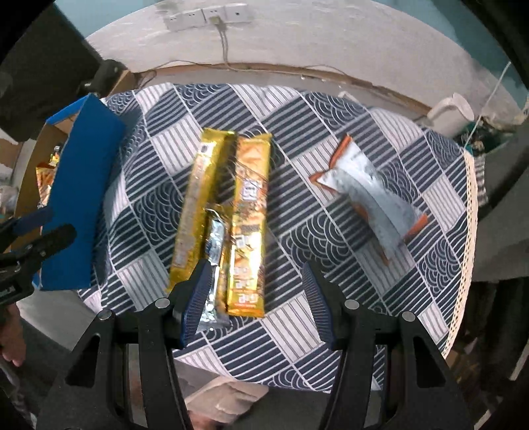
[INFO] the orange-gold pack near 250,225 width (inches): 1.5
[INFO] camera range to the pouch (inches): 7.6
[INFO] depth of the orange-gold pack near 250,225 (inches): 8.9
[INFO] estimated depth of the yellow pack near 195,205 (inches): 9.1
